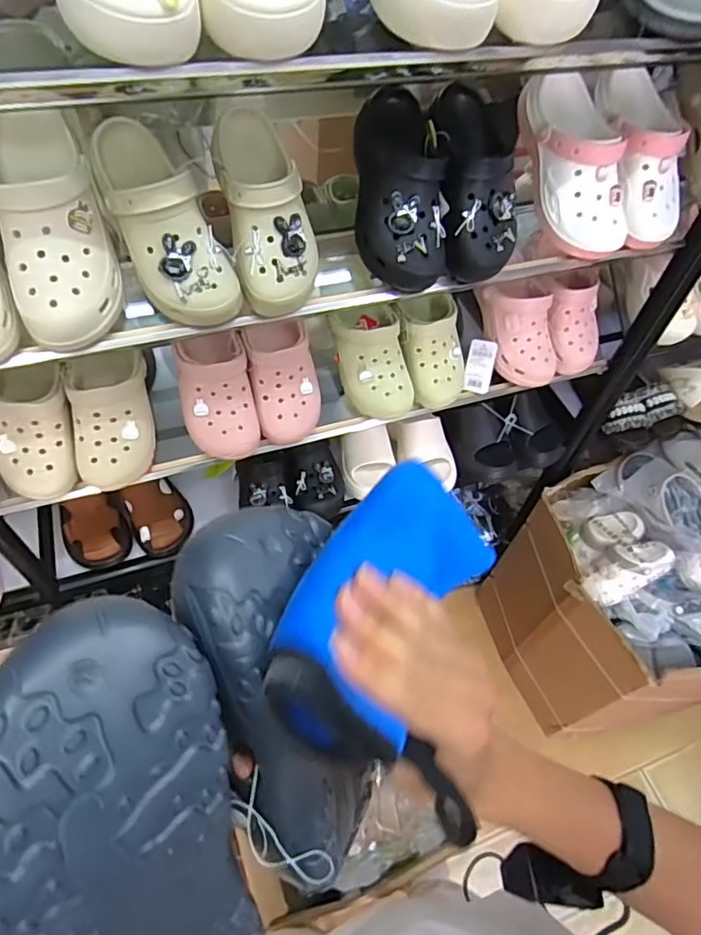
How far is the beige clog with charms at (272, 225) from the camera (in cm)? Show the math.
Endpoints: (244, 107), (288, 315)
True size ≈ 24.2 cm
Size in pixels = sqrt((288 - 244)^2 + (315 - 107)^2) = 213 px
Focal length ≈ 550 px
Depth = focal length * true size / size in pixels = 550 * 24.2 / 213 = 62.5 cm
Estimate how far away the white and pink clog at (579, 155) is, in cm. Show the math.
Endpoints: (557, 73), (597, 260)
True size ≈ 26.0 cm
Size in pixels = sqrt((597 - 557)^2 + (260 - 73)^2) = 191 px
Depth = focal length * true size / size in pixels = 550 * 26.0 / 191 = 74.9 cm
